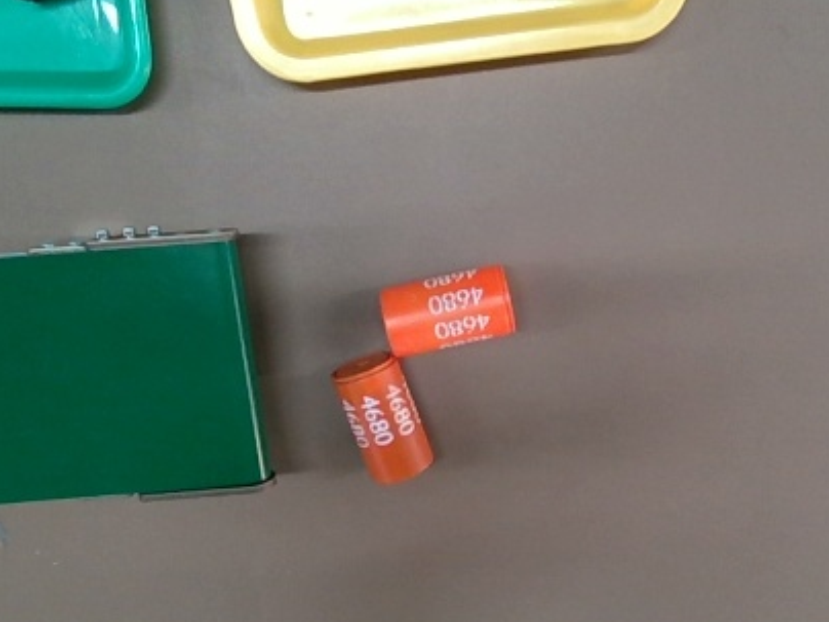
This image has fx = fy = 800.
A grasp on the cylinder @ 382,411 requires a jaw opening of about 4 cm.
Judging by eye, the cylinder @ 382,411 is 51 cm from the camera.
The overall length of the cylinder @ 382,411 works out to 9 cm.
